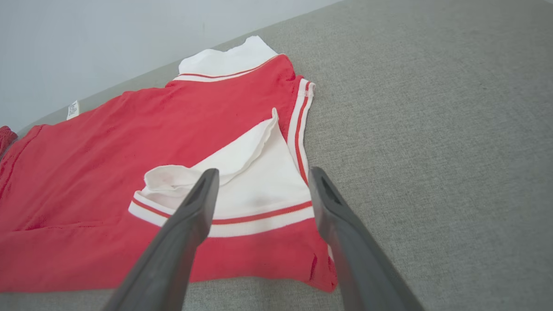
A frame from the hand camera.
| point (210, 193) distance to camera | 0.096 m |
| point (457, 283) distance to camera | 0.116 m |
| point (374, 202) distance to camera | 0.153 m |
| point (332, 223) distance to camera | 0.079 m |
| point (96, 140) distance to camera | 0.288 m |
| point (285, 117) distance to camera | 0.213 m |
